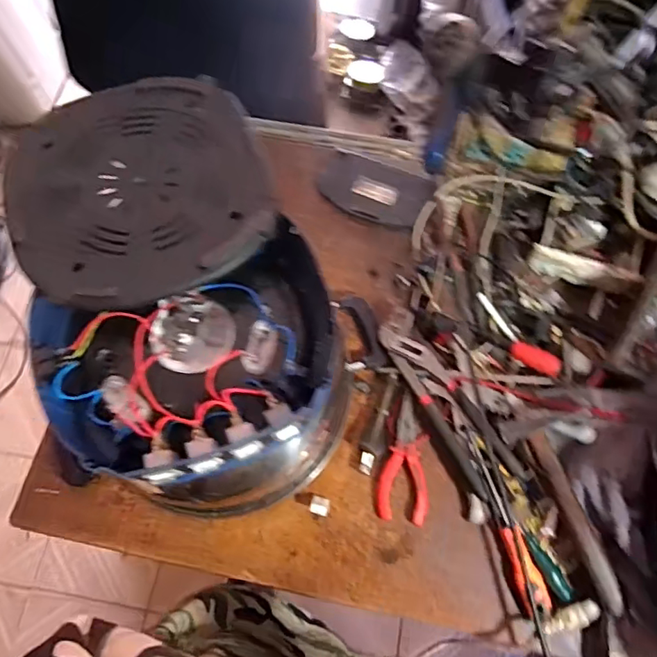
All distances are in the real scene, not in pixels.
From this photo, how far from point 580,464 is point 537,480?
0.06 m

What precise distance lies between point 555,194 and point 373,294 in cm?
28.6

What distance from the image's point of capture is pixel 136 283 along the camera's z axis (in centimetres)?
48.5

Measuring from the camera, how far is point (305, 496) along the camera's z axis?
0.63m

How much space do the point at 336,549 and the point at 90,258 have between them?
403mm

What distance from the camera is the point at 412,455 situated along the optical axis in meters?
0.63

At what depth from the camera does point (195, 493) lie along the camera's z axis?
593 millimetres

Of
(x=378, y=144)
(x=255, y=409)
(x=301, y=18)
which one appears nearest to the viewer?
(x=255, y=409)

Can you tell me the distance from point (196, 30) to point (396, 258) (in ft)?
1.88

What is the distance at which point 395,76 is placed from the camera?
1983 mm

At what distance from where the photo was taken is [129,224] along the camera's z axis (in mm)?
514

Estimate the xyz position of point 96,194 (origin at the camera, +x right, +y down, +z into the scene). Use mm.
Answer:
(-224, -130, 522)

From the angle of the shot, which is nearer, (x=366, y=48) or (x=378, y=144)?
(x=378, y=144)

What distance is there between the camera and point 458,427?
64.7 cm

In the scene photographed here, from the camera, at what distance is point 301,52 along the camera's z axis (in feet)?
3.44

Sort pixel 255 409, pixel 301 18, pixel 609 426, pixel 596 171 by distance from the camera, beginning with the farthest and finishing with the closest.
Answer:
1. pixel 301 18
2. pixel 596 171
3. pixel 609 426
4. pixel 255 409

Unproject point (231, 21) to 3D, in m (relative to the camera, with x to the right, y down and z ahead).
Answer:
(-0.172, -0.544, 0.956)

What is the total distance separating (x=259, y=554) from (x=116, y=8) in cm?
85.3

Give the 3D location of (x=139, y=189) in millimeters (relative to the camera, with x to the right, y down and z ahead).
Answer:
(-185, -136, 528)

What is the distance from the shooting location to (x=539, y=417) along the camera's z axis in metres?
0.60

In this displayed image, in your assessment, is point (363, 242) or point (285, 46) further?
point (285, 46)

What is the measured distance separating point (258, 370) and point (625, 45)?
1.750 ft
